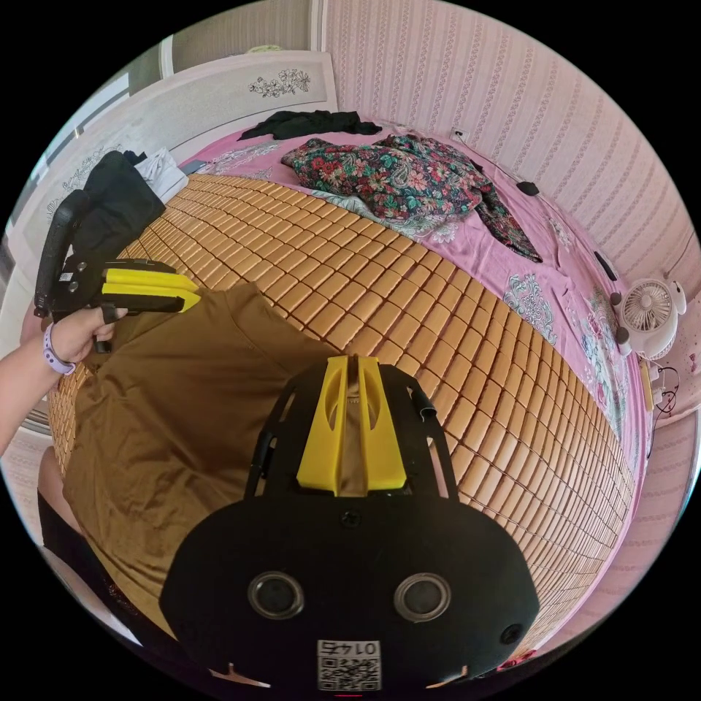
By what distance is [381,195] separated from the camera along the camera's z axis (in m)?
0.262

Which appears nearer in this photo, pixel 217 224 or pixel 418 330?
pixel 418 330

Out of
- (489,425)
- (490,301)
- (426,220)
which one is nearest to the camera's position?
(489,425)

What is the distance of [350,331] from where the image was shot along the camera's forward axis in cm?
20.2

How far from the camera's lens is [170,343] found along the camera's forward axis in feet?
0.618

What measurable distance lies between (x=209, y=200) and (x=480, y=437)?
605 millimetres

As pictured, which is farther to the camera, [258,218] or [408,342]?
[258,218]

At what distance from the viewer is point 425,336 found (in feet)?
0.667

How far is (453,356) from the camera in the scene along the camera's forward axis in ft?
0.649

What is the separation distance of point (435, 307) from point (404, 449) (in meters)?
0.190

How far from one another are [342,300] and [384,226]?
0.152 meters

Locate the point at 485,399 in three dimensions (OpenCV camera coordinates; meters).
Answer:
(0.140, 0.043, 0.182)

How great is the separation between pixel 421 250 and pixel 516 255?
0.205m

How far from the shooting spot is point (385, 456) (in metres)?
0.064

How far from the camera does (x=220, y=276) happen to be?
22.3 centimetres

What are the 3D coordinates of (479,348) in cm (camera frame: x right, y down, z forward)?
(14.5, -0.9, 20.2)

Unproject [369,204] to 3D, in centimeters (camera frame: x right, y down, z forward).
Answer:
(3.3, -24.7, 27.9)

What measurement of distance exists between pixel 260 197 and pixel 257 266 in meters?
0.194

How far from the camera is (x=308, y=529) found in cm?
4.1

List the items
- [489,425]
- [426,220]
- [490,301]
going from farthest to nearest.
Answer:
[426,220] → [490,301] → [489,425]

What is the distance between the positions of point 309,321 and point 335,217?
0.609 feet

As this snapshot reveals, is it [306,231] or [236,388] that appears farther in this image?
[306,231]

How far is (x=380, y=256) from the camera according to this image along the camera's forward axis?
0.239 m
